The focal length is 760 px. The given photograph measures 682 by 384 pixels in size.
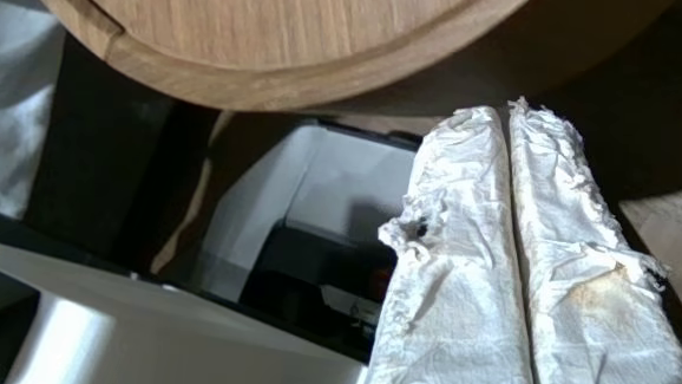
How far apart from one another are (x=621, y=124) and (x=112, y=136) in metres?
0.604

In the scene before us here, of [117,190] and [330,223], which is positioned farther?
[117,190]

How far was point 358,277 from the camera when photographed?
2.344 ft

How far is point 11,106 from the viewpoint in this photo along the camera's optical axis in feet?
2.562

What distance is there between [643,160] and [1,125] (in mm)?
669

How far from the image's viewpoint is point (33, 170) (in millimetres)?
835

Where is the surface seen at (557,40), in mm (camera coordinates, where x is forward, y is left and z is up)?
(303, -90, 62)

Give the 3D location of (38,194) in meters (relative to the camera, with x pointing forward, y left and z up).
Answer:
(0.871, 0.324, -0.002)

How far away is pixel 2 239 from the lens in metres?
0.645

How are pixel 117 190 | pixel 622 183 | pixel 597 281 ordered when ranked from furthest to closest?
pixel 117 190, pixel 622 183, pixel 597 281

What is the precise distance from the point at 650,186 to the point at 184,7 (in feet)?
2.057

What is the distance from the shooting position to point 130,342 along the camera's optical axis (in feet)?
1.075

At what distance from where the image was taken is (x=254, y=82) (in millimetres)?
337

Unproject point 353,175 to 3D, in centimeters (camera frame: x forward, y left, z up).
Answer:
(70.8, -1.4, 1.6)

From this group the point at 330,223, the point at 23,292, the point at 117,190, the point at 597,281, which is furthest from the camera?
the point at 117,190

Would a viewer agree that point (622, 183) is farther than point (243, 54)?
Yes

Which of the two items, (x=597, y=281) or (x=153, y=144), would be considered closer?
(x=597, y=281)

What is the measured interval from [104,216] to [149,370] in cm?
69.6

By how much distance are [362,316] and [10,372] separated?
0.431 meters

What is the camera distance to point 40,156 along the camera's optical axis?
84.2 cm

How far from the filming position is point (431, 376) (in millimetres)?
79

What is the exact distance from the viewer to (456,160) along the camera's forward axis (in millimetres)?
109

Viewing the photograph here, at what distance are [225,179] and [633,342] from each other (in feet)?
3.392
